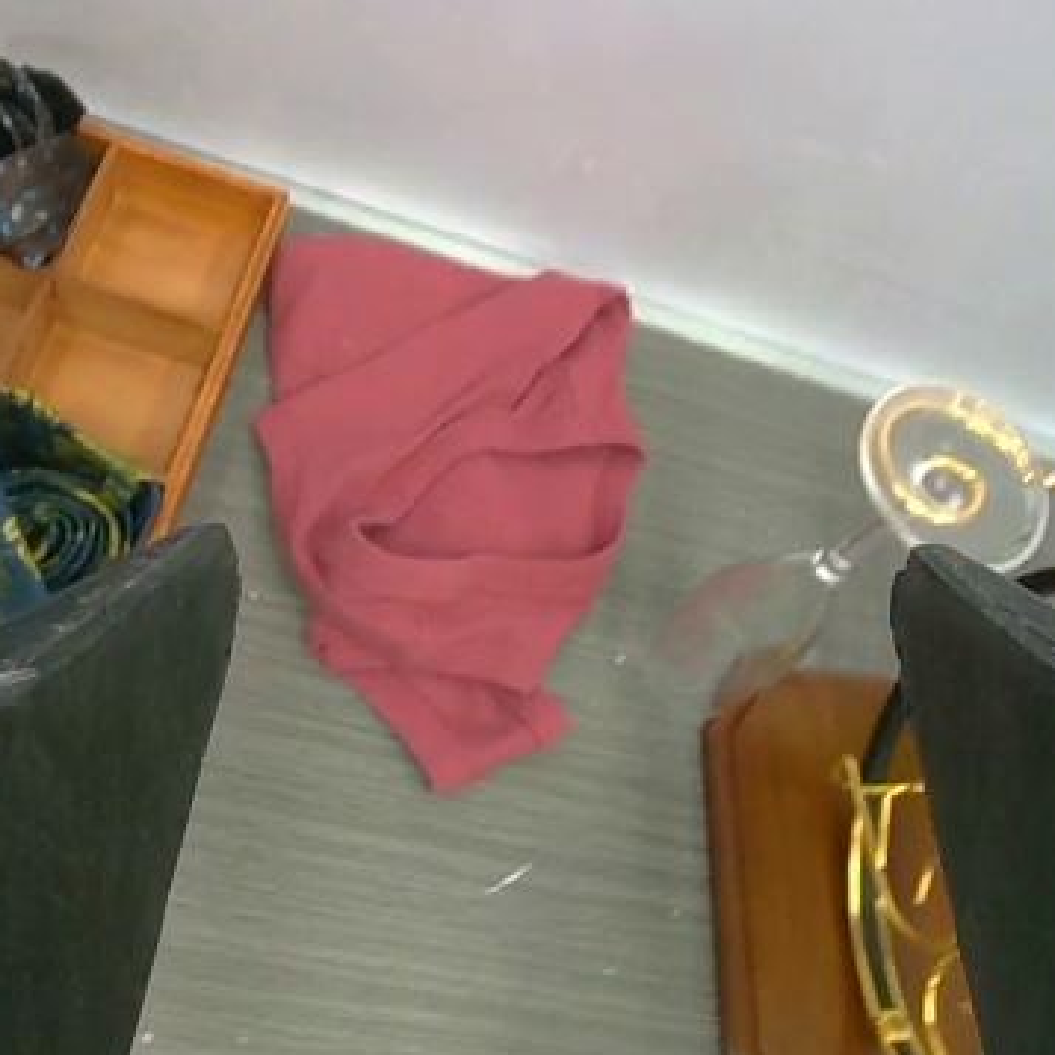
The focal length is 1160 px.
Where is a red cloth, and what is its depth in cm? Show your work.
Position in the image: (450, 438)
Edge pixels: (277, 502), (621, 535)
Apparent size = √((621 − 277)² + (535 − 502)²) = 346 px
Real size ≈ 17.5 cm
Distance from the camera = focal length × real size ÷ apparent size = 1160 × 17.5 ÷ 346 = 58.7 cm
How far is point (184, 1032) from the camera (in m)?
0.455
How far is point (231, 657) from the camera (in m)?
0.528
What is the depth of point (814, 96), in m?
0.574
